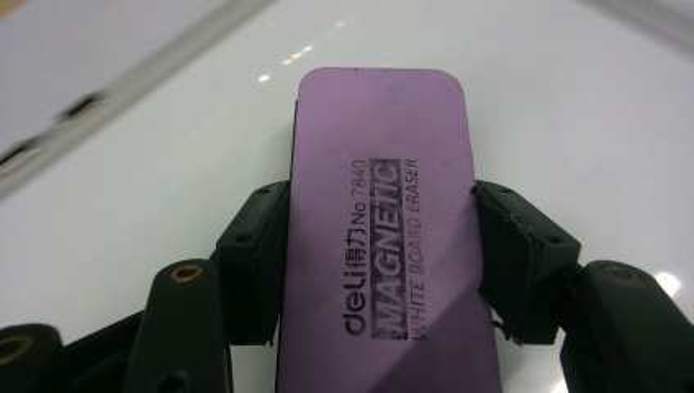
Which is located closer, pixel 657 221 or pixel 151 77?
pixel 657 221

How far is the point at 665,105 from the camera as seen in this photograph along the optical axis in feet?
0.421

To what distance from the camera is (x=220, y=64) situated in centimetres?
15.8

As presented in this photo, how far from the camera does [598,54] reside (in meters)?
0.139

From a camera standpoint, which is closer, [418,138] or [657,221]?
[418,138]

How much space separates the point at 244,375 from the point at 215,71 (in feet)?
0.406

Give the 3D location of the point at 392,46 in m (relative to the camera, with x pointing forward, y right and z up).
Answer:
(0.151, 0.019, 0.064)

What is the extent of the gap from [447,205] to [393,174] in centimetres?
1.5

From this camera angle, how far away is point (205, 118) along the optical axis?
148 mm

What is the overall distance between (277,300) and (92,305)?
0.090 metres

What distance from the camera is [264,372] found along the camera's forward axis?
10.9 centimetres

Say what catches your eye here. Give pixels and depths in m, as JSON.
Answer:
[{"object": "purple eraser", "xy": [385, 238], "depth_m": 0.083}]

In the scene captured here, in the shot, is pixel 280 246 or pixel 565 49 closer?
pixel 280 246

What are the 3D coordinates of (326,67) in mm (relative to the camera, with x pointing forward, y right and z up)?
(101, -6, 37)

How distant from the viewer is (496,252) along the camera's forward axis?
0.253 feet

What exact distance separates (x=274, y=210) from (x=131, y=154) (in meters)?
0.101

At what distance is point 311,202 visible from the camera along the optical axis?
0.283ft

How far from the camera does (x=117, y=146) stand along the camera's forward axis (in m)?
0.148
